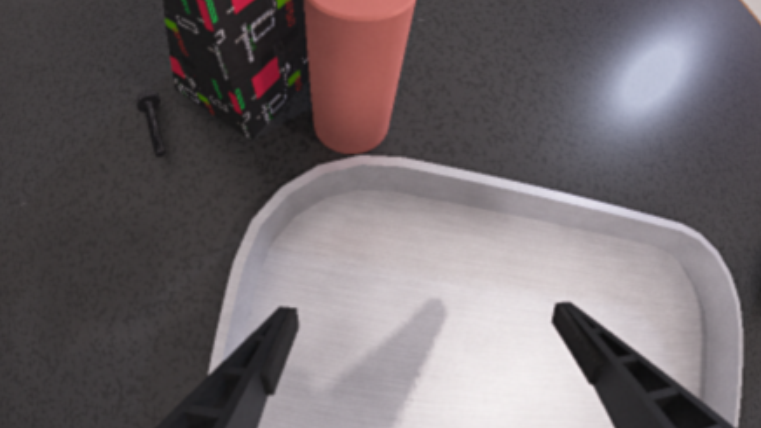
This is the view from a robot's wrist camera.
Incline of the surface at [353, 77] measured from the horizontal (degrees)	90°
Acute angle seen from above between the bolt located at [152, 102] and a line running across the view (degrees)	62°
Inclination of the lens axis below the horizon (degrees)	69°
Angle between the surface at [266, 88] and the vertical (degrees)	0°
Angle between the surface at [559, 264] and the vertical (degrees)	90°
